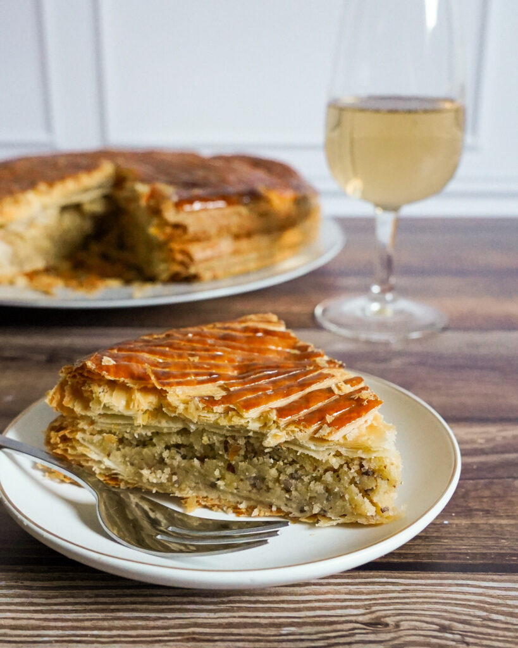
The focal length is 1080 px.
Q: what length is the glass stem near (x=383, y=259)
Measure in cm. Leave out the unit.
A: 5.1
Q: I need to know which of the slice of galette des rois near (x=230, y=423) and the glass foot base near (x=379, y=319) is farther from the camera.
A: glass foot base
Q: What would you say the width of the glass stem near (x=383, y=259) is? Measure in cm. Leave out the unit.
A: 0.8
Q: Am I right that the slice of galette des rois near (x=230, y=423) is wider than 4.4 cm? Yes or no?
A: yes
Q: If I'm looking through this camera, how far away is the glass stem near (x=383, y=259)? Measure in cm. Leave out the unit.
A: 53.9
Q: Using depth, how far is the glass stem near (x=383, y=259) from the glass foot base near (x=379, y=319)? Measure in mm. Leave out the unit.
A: 38
